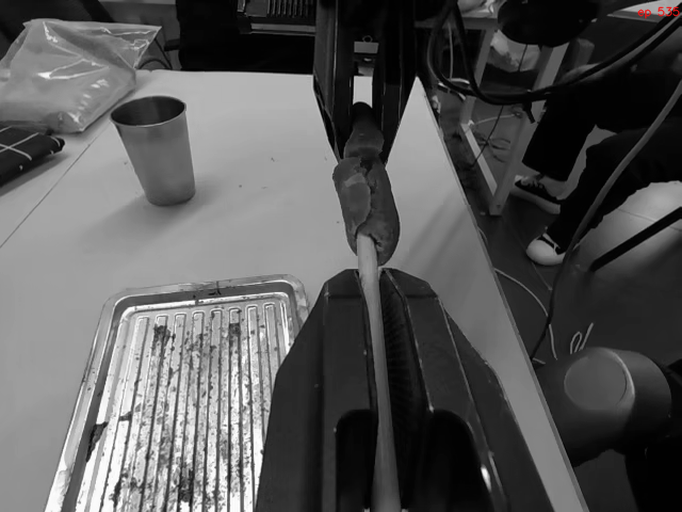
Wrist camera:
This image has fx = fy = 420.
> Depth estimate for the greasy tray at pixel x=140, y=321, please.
28.4 centimetres
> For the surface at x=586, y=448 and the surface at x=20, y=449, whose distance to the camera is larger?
the surface at x=586, y=448
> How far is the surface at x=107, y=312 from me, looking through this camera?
28.9 centimetres
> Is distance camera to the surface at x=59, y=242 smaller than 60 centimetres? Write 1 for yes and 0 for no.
1
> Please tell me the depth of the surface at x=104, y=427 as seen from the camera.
22.8 centimetres
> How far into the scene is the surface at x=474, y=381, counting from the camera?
6.3 centimetres
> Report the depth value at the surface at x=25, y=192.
40.7 centimetres
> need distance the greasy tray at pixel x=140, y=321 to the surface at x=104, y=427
7.5 centimetres
